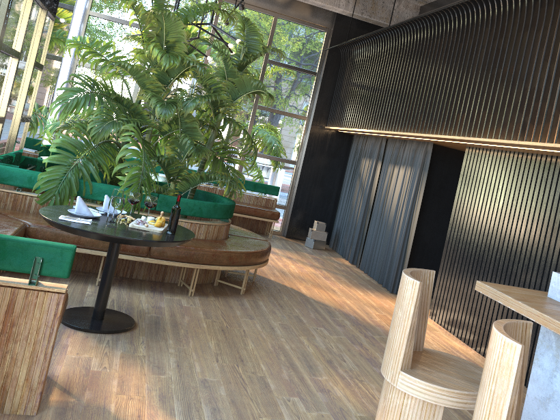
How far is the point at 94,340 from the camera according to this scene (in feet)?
14.6

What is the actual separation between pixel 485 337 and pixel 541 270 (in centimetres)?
103

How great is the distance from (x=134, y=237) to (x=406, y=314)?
2.20m

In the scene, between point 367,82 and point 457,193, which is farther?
point 367,82

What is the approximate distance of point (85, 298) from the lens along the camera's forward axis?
17.5ft

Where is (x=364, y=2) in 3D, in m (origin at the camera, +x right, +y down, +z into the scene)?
(1.38, -3.46, 9.77)

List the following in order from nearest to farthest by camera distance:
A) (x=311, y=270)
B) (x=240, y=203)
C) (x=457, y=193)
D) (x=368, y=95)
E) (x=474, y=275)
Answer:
(x=474, y=275)
(x=457, y=193)
(x=311, y=270)
(x=368, y=95)
(x=240, y=203)

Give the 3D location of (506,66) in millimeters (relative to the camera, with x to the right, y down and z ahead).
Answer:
(2115, -1336, 5389)

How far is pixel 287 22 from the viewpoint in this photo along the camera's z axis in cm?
1044

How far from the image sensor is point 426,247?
799 cm

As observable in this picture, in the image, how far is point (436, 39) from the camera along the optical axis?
6.89 m

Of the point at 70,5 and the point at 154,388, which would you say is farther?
the point at 70,5

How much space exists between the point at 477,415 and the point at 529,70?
12.4ft

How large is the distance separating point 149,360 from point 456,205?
395 centimetres

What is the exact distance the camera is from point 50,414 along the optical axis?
336 cm

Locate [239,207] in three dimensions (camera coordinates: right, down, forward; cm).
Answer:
(-65, -4, 1008)

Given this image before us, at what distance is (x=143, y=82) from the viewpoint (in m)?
6.44

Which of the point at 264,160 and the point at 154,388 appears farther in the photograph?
the point at 264,160

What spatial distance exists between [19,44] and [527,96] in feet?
15.1

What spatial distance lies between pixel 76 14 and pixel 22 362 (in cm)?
752

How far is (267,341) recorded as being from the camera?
510 centimetres

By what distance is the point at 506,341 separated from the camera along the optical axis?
201 centimetres

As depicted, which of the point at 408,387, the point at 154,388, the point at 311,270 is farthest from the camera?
the point at 311,270
